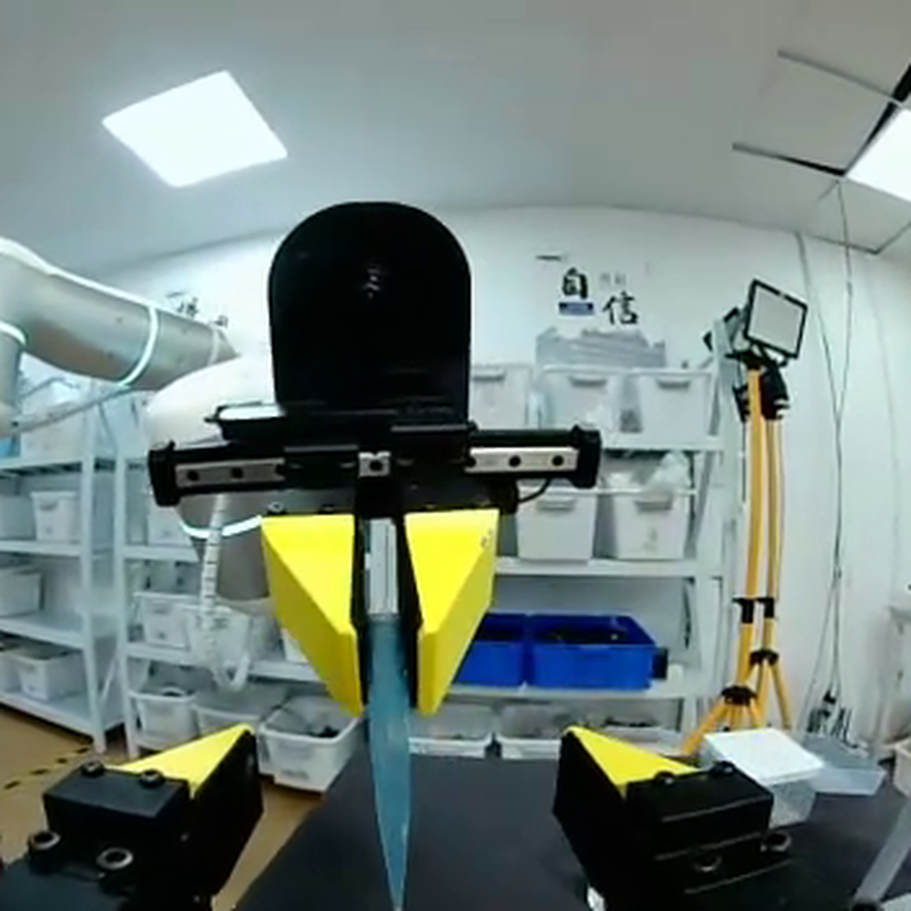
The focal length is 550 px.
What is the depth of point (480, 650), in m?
1.756
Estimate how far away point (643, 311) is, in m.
2.169
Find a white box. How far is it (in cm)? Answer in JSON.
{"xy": [552, 524], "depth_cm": 167.1}
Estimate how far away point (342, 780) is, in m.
0.594
